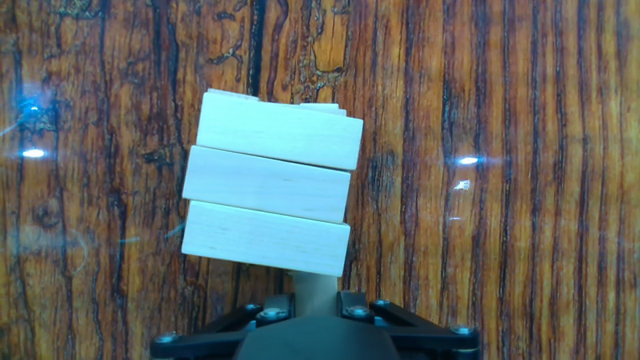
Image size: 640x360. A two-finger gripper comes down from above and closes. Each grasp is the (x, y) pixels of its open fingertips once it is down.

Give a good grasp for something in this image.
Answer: [[185, 165], [353, 192]]

